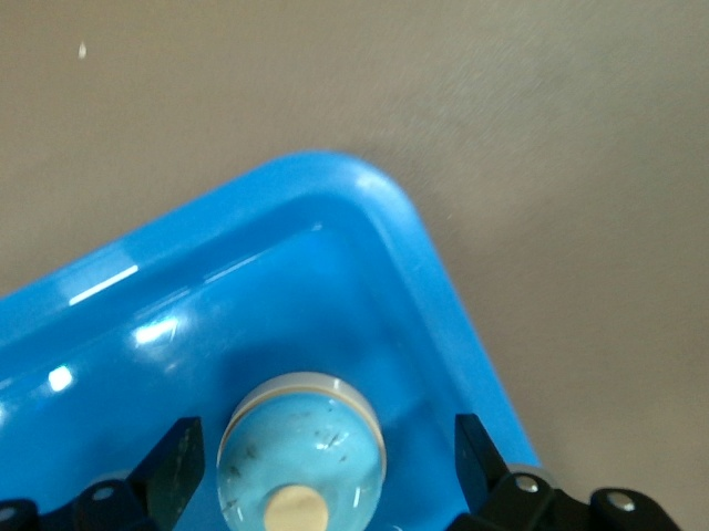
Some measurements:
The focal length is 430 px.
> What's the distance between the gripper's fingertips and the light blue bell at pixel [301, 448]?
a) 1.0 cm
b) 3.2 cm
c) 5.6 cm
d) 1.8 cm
b
